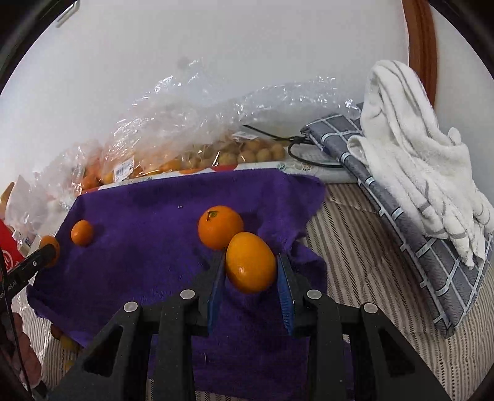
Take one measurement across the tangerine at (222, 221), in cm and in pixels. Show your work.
Actual size ≈ 4.1 cm
Edge pixels: (203, 243), (233, 210)
Apparent size = √((233 − 203)² + (243 − 210)²) = 45 px
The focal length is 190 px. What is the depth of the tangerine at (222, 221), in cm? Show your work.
Distance = focal length × actual size / apparent size = 190 × 4.1 / 45 = 17.3 cm
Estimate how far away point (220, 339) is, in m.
0.117
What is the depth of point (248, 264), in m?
0.103
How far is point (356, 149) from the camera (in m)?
0.180
